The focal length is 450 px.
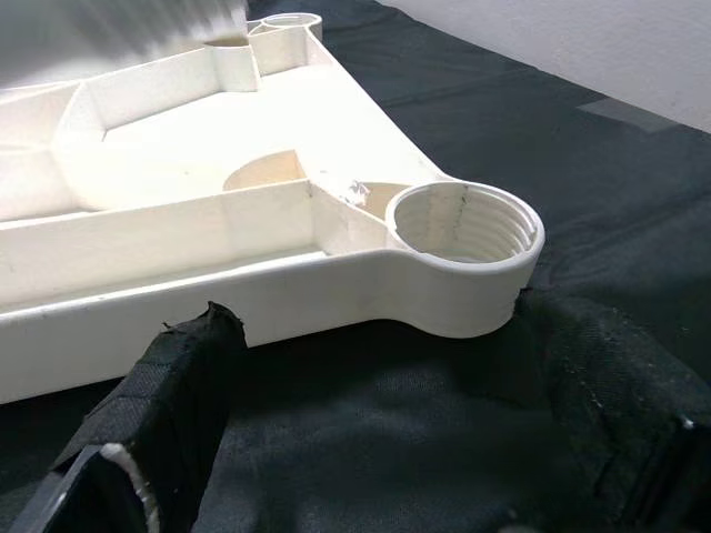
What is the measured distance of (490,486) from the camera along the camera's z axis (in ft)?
0.413

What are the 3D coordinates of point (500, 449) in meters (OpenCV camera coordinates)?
(0.043, 0.054, 0.134)

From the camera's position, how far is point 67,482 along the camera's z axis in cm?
5.4

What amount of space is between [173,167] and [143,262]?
57 millimetres

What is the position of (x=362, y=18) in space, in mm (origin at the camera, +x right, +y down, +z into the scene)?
(7, -300, 544)

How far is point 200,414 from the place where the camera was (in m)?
0.078

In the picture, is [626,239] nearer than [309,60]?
Yes

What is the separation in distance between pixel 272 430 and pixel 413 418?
44 mm

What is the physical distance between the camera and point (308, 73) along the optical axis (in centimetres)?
37.1

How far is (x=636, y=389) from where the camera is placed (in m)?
0.066

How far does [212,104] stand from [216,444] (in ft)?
1.011

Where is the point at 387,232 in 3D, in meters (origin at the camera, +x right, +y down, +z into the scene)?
(0.010, -0.012, 0.157)

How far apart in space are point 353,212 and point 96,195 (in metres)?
0.145

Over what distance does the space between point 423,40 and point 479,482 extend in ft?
1.513

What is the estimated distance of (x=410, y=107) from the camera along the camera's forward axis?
336mm

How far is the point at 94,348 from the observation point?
14.2 centimetres

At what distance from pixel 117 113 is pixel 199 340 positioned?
29.7cm

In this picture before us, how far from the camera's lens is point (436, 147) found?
286 millimetres

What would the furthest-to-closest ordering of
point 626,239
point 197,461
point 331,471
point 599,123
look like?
1. point 599,123
2. point 626,239
3. point 331,471
4. point 197,461

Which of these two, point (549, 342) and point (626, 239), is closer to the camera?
point (549, 342)

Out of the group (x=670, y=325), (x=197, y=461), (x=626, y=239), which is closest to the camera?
(x=197, y=461)

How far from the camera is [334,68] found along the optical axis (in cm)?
33.5

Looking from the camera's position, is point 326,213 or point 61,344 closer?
point 61,344
